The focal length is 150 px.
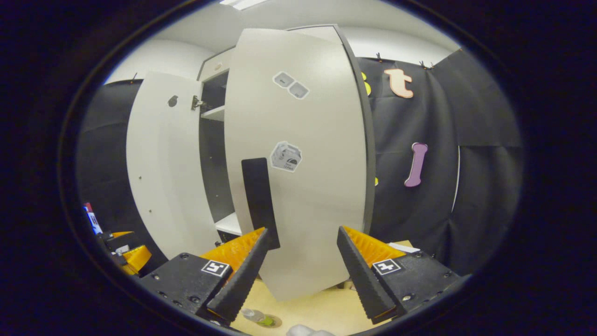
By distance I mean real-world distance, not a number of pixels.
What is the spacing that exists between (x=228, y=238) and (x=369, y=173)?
21.73 inches

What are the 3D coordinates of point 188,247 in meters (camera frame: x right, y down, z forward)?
(-0.347, 0.270, 0.304)

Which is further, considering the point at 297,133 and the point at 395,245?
the point at 395,245

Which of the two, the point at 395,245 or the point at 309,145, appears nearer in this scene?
the point at 309,145

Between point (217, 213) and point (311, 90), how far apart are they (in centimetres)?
51.7

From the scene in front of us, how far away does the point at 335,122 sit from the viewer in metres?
0.268

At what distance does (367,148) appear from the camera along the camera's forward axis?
0.911 ft

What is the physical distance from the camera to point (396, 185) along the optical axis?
753 mm

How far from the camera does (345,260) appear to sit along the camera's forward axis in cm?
10.7

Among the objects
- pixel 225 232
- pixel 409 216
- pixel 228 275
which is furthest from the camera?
pixel 409 216

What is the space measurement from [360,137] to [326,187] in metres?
0.131

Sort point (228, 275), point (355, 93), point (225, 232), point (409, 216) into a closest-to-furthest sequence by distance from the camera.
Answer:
point (228, 275)
point (355, 93)
point (225, 232)
point (409, 216)

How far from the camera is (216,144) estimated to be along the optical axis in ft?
1.562

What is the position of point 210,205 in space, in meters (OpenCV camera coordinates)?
(-0.305, 0.134, 0.432)

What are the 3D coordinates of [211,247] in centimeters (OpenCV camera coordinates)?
(-31.2, 30.9, 39.7)

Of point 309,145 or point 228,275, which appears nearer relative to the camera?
point 228,275

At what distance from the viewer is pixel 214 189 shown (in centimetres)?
46.3

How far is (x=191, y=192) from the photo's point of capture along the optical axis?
366 mm

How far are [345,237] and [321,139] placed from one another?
204 mm

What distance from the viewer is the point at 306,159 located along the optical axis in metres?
0.277

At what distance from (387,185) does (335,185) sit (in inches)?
26.20

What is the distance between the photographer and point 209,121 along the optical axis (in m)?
0.436

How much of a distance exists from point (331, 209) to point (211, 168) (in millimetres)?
415
